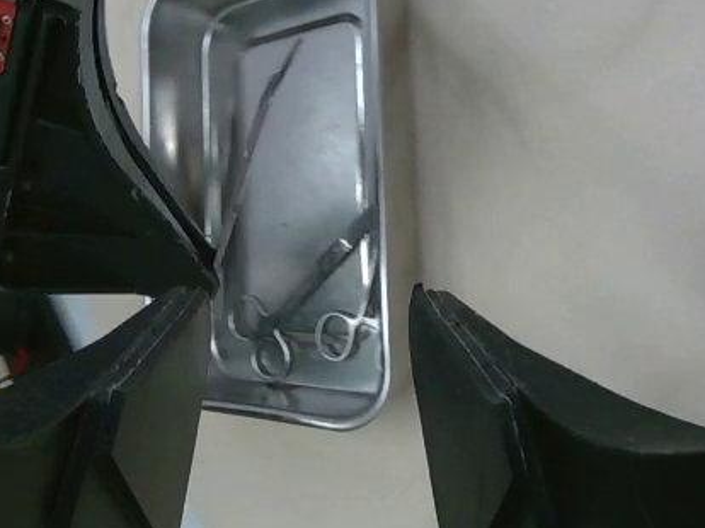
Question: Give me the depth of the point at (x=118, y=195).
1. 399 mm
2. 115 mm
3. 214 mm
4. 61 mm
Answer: 3

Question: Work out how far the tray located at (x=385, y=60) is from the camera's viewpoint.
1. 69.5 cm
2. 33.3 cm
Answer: 2

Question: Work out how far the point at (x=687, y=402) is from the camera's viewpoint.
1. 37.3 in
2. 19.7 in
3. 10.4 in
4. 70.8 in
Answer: 3

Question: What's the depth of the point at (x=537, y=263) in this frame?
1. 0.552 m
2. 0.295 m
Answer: 2

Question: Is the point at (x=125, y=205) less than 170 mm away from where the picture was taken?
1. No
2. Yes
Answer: 1

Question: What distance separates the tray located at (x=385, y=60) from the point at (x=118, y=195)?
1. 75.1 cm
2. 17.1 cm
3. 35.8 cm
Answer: 2

